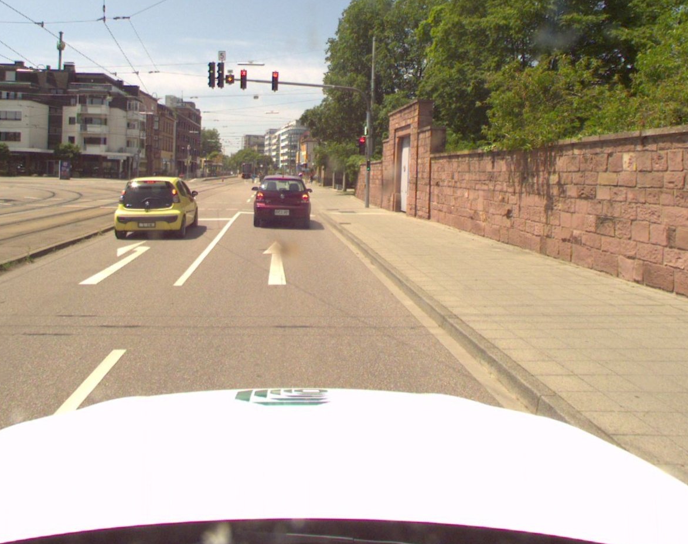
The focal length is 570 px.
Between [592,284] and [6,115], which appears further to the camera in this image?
[6,115]

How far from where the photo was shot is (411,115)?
19493mm

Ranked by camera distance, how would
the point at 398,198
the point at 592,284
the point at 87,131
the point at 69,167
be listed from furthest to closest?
the point at 87,131 → the point at 69,167 → the point at 398,198 → the point at 592,284

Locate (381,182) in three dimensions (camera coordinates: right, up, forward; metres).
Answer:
(1.56, 4.01, 25.68)

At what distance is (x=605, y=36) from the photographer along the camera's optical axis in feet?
70.3

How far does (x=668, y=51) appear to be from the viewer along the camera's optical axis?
31.7ft

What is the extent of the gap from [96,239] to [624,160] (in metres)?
10.5

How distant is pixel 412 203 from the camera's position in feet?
63.5

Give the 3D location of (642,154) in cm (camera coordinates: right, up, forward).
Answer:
(376, 152, 766)

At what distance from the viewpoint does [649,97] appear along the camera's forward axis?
382 inches

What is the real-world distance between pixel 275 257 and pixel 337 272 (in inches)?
74.6

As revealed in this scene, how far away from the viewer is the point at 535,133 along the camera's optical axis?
9.76 meters

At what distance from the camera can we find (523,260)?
9693 millimetres

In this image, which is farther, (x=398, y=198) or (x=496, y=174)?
(x=398, y=198)

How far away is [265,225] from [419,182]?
216 inches

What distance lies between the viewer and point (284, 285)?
786cm

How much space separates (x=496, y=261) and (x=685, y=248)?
2.86 m

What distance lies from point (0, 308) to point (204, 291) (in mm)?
2420

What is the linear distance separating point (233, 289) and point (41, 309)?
2.35m

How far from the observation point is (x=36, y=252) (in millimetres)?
9894

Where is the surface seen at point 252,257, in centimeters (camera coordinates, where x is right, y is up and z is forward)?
(-171, 27, 1030)

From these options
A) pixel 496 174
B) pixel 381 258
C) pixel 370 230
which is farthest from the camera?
pixel 370 230

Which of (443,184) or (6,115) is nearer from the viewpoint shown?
(443,184)
